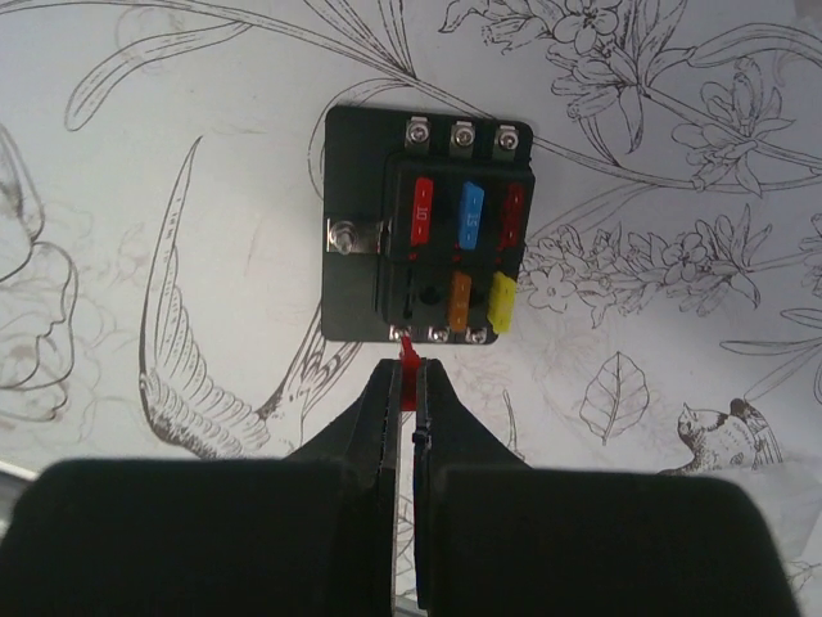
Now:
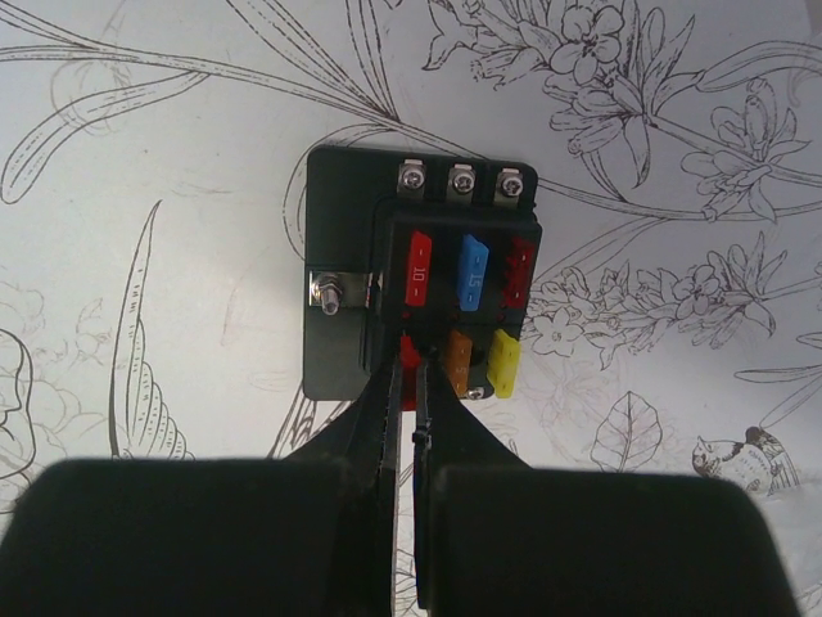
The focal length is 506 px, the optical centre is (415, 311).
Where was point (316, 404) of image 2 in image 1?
[327, 340]
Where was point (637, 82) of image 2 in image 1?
[633, 55]
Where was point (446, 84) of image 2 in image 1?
[459, 46]
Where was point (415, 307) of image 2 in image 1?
[419, 245]
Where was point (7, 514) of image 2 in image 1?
[44, 422]
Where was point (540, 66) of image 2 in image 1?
[544, 34]
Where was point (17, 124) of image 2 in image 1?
[85, 59]
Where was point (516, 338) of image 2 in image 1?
[513, 279]
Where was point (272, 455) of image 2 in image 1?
[283, 390]
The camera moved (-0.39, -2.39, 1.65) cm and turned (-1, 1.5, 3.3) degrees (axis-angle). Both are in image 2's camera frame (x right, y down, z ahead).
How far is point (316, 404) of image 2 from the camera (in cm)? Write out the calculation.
Same point in image 1: (327, 340)
Lens distortion: small
Without the rotation = (327, 340) rotated by (1, -1.5, -3.3) degrees = (315, 337)
Disparity in y = 337 - 404 = -67 px
Pixels from centre = 337 - 311 = 26 px
Depth = (focal length * move down - pixels from centre * move ahead) / disparity = (506 * (-2.39) - 26 * 1.65) / (-67) = (-1209.34 - 42.9) / (-67) = -1252.24 / (-67) = 18.7 cm
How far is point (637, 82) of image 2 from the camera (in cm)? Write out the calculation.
Same point in image 1: (633, 55)
Lens distortion: small
Without the rotation = (633, 55) rotated by (1, -1.5, -3.3) degrees = (604, 35)
Disparity in y = 35 - 82 = -47 px
Pixels from centre = 35 - 311 = -276 px
Depth = (focal length * move down - pixels from centre * move ahead) / disparity = (506 * (-2.39) - (-276) * 1.65) / (-47) = (-1209.34 - (-455.4)) / (-47) = -753.94 / (-47) = 16.0 cm
